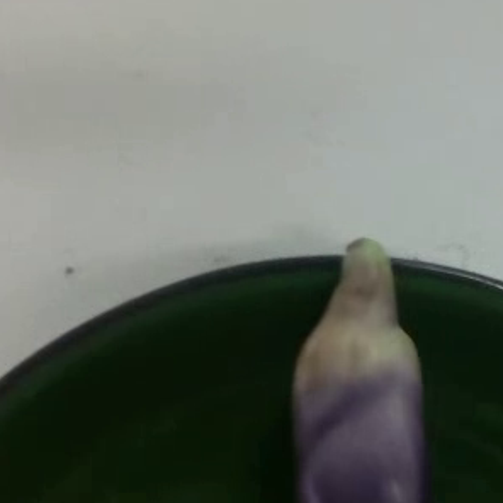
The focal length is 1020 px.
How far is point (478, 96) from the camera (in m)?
0.277
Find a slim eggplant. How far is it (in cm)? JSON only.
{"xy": [364, 459], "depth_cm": 20.3}
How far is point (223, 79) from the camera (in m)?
0.280
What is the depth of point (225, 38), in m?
0.284
